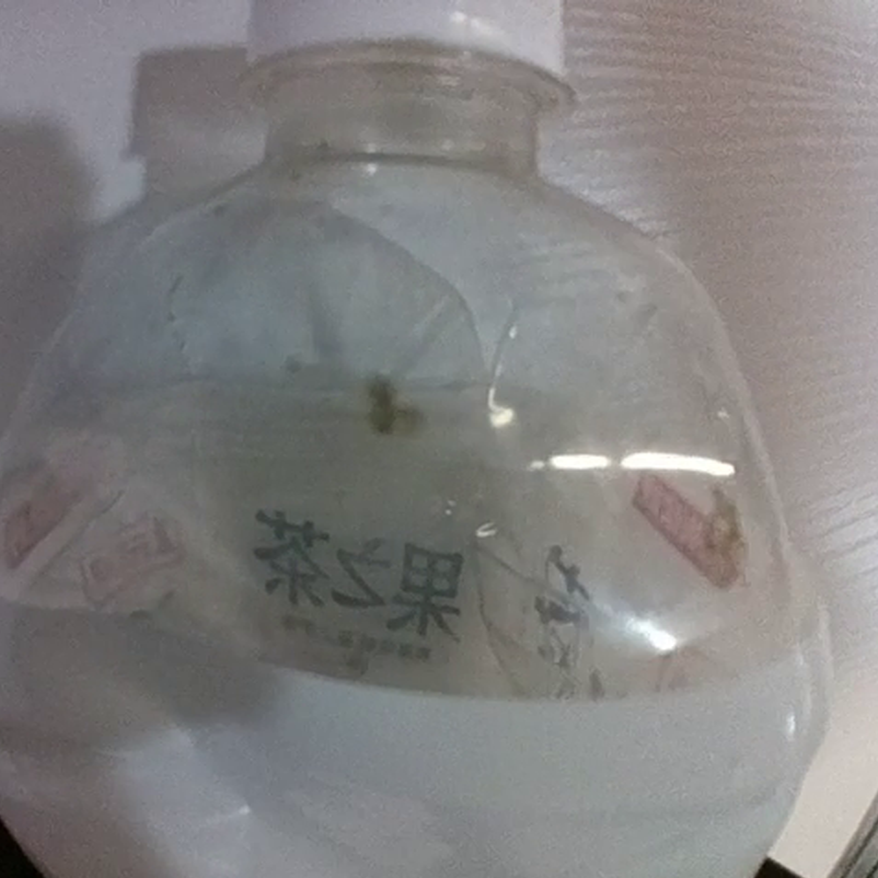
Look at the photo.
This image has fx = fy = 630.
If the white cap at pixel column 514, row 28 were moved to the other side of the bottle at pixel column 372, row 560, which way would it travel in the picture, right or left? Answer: left
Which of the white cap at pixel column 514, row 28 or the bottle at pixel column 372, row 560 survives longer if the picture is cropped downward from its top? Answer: the bottle
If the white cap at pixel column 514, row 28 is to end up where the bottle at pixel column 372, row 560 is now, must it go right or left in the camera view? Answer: left
